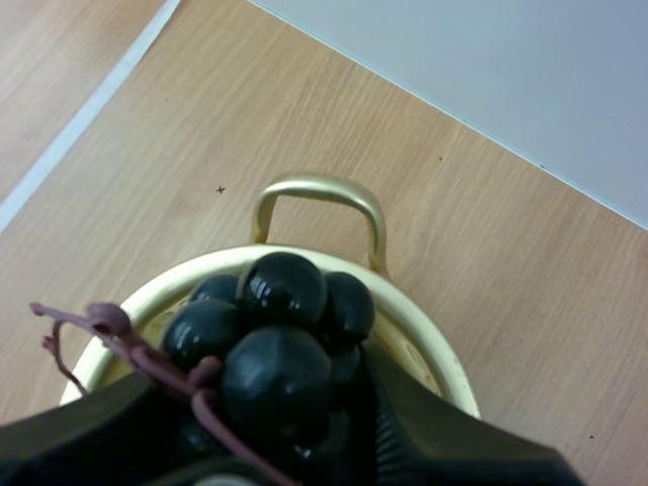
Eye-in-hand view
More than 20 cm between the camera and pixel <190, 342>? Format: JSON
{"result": false}
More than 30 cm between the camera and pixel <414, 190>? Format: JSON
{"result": false}
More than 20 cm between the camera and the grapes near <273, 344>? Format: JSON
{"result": false}
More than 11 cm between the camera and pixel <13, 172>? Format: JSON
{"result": true}
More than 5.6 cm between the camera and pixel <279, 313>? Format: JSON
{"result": true}
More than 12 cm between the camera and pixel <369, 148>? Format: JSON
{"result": true}
